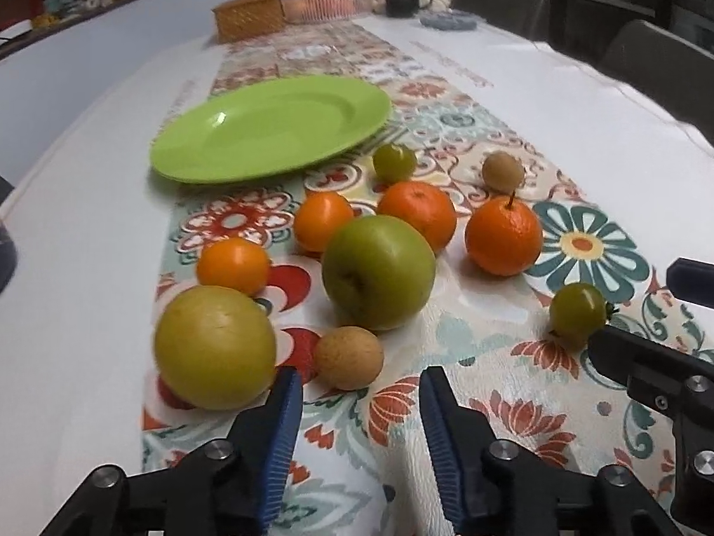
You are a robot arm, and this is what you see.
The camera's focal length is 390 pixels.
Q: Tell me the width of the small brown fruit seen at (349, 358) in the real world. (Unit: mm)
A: 28 mm wide.
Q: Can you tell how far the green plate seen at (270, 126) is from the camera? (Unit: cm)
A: It's about 34.0 cm away.
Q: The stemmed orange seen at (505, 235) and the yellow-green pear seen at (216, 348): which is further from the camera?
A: The stemmed orange lies farther out.
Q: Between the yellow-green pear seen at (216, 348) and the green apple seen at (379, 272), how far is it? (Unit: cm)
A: Looks like 6.8 cm.
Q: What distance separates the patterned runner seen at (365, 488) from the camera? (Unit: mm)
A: 129 mm from the camera.
